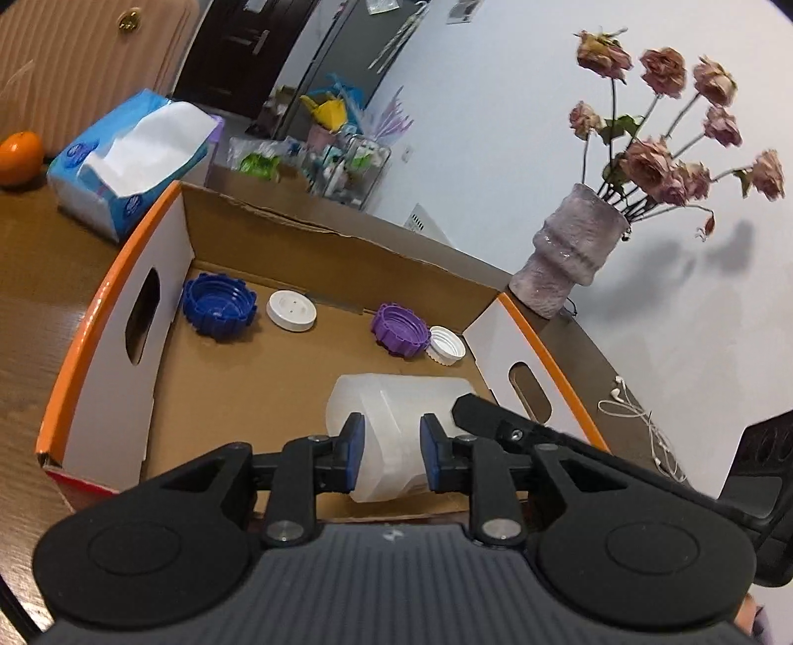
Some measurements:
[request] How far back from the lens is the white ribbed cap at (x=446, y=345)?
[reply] Relative to the camera, the white ribbed cap at (x=446, y=345) sits at a depth of 13.7 inches.
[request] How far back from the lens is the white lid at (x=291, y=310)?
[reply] Relative to the camera, the white lid at (x=291, y=310) sits at a depth of 11.0 inches.
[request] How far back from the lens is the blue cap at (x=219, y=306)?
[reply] Relative to the camera, the blue cap at (x=219, y=306) sits at a depth of 9.1 inches.
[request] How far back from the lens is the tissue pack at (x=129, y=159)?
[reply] Relative to the camera, the tissue pack at (x=129, y=159) sits at a depth of 8.5 inches.
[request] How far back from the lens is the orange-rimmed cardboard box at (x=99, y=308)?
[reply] Relative to the camera, the orange-rimmed cardboard box at (x=99, y=308) sits at a depth of 4.5 inches.
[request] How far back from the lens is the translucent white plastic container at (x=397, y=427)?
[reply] Relative to the camera, the translucent white plastic container at (x=397, y=427) sits at a depth of 5.8 inches.
